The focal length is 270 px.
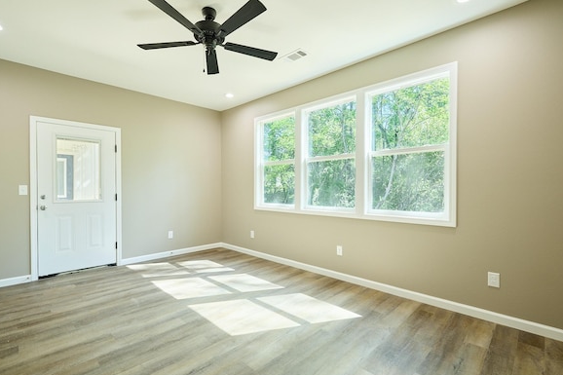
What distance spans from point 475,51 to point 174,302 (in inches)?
154

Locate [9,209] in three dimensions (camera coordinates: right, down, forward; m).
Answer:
(-3.41, 0.28, 3.27)

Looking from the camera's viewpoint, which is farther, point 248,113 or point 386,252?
point 248,113

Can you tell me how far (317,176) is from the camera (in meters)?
4.03

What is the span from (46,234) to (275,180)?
3.33 metres

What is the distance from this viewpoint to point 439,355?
2019 mm

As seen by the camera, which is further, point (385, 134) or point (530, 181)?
point (385, 134)

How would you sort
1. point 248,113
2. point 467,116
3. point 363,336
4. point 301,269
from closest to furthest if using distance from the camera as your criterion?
point 363,336 → point 467,116 → point 301,269 → point 248,113

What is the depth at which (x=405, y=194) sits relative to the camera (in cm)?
313

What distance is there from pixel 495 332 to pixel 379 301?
975 mm

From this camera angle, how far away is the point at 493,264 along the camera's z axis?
8.27ft

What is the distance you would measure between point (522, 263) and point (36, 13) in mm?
4818

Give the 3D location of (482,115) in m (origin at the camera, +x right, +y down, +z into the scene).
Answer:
(1.88, -0.67, 2.59)

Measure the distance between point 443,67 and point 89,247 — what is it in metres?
5.09

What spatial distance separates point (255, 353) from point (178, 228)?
11.1ft

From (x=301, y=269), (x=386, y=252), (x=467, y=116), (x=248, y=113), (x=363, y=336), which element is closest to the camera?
(x=363, y=336)

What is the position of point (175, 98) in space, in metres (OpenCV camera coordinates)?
(-1.88, -1.57, 4.76)

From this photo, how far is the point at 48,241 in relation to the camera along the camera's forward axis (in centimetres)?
354

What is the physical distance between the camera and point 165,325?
2373mm

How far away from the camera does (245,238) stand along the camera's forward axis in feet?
16.4

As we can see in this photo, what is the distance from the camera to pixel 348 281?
3.52 metres

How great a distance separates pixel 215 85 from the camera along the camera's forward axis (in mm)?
4104

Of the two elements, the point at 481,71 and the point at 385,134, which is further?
the point at 385,134
